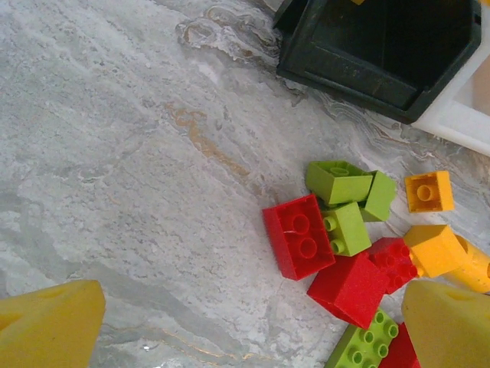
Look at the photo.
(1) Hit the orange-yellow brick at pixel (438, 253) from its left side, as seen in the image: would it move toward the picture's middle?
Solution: No
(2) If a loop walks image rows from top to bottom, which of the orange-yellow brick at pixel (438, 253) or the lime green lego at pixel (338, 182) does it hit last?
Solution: The orange-yellow brick
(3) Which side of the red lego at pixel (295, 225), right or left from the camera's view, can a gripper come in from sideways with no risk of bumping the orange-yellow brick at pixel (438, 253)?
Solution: Left
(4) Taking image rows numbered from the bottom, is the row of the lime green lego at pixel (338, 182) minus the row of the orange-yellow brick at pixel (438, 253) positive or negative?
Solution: Positive
